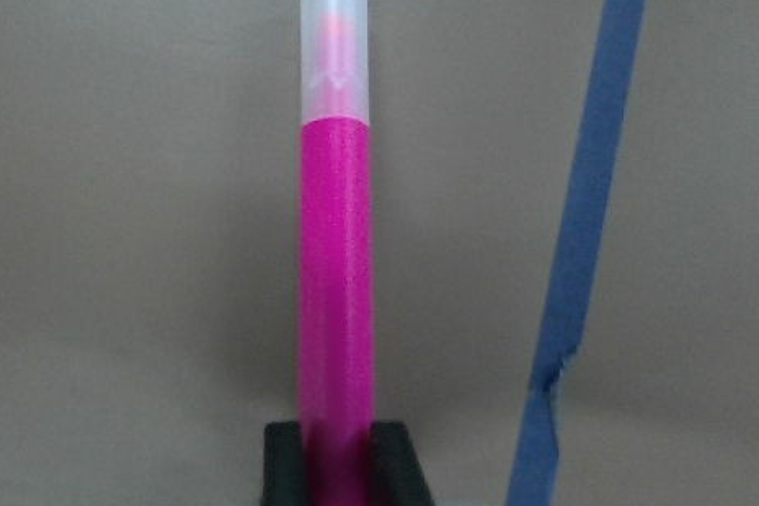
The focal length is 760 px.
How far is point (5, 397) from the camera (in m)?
0.17
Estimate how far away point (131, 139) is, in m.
0.18
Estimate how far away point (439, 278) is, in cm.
17.8
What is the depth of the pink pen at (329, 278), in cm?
16.1
